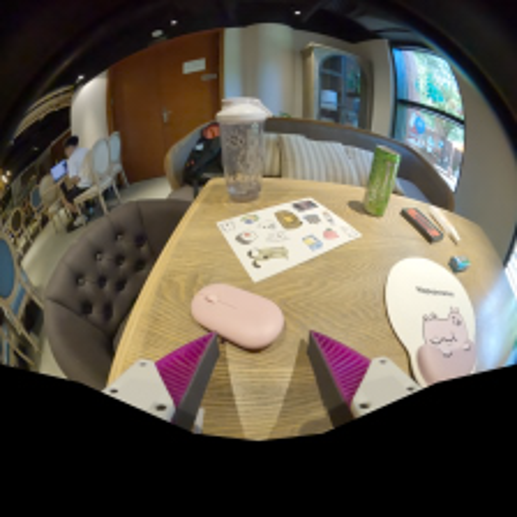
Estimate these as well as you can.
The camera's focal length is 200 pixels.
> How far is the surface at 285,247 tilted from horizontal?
0 degrees.
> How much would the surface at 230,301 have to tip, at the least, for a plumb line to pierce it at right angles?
9 degrees.
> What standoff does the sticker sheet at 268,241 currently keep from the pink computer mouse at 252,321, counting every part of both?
4.1 centimetres.
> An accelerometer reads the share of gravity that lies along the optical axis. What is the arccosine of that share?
45 degrees.
